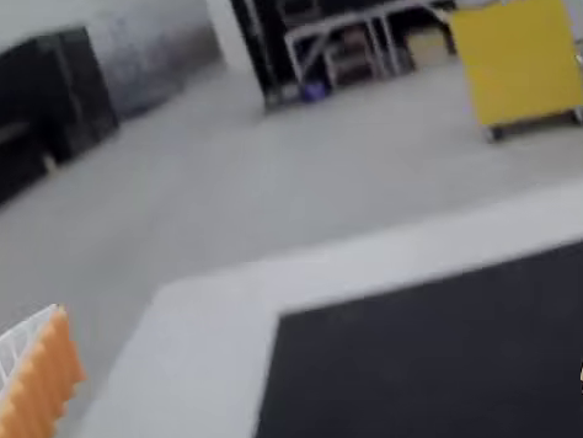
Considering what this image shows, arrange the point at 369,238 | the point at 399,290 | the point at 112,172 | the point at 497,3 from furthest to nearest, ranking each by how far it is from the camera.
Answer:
the point at 112,172 > the point at 497,3 > the point at 369,238 > the point at 399,290

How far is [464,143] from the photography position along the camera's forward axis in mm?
4072

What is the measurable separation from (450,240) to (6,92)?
21.320 feet

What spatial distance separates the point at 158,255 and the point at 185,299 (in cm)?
279.4

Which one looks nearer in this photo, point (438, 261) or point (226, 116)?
point (438, 261)

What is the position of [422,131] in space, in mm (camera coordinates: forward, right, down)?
(4608, 901, -608)

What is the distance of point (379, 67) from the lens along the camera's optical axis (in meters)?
6.913

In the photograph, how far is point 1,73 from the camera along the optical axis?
6337mm

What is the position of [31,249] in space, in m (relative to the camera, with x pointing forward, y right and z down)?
(4.847, -2.010, 0.232)

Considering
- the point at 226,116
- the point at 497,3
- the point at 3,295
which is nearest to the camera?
the point at 497,3

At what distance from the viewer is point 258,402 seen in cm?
74.4

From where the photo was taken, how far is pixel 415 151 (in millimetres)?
4219

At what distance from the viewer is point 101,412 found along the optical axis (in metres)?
0.820

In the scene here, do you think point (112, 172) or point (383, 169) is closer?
point (383, 169)

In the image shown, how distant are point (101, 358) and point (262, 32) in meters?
5.020

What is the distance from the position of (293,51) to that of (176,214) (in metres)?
3.064

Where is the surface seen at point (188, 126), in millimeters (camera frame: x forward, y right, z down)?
(7395, -1144, -1023)

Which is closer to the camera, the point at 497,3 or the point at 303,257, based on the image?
the point at 303,257

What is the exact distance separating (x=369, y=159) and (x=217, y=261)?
4.445 feet

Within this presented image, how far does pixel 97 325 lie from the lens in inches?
124.06

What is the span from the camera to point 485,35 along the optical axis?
3.543m

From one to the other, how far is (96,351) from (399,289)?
2.306 m

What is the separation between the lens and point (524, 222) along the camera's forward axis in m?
0.975
